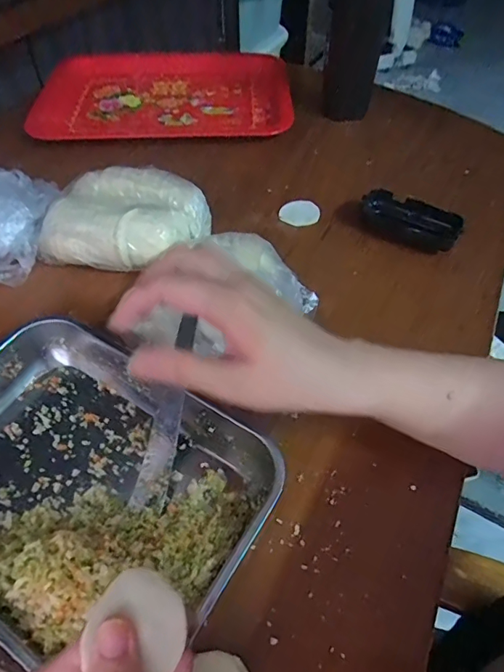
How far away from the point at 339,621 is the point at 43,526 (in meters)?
0.21

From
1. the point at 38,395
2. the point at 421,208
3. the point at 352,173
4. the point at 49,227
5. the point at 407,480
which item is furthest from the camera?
the point at 352,173

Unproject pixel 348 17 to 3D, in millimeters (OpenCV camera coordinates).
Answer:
(130, -430, 626)

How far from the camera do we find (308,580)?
1.013ft

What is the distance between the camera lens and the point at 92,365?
16.07 inches

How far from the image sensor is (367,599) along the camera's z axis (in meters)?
0.30

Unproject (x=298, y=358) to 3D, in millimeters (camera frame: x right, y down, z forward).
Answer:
(27, 13, 270)

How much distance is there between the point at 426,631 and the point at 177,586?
0.16 meters

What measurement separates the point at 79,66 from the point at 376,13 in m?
0.55

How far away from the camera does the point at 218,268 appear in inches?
10.83

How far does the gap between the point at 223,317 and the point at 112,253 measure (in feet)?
0.81

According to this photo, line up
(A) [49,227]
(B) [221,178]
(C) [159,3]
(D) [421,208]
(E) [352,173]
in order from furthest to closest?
1. (C) [159,3]
2. (E) [352,173]
3. (B) [221,178]
4. (D) [421,208]
5. (A) [49,227]

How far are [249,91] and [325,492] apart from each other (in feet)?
2.13

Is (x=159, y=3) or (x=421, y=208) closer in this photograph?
(x=421, y=208)

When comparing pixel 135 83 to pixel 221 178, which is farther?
pixel 135 83

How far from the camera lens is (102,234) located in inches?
18.02

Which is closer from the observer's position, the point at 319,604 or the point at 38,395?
the point at 319,604

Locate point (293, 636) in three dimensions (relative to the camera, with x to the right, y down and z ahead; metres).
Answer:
(0.026, 0.188, 0.289)

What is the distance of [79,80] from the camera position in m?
0.79

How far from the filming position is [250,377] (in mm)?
267

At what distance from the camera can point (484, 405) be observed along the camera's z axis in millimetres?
315

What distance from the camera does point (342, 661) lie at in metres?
0.28

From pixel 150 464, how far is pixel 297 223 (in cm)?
33.3
